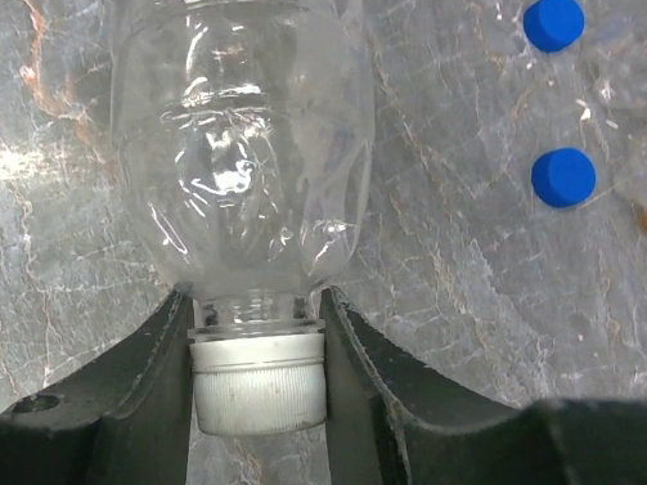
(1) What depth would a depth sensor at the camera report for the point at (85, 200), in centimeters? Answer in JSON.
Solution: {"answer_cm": 22.9}
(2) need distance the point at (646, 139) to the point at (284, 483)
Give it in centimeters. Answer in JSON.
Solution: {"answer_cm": 27.0}
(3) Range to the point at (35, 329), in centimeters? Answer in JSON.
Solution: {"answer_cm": 21.6}
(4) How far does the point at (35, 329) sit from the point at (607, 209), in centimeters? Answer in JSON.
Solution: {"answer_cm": 29.4}
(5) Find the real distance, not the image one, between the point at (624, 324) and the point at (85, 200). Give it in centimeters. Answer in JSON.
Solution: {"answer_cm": 27.9}
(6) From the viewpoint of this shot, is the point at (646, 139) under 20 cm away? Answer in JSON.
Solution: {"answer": false}
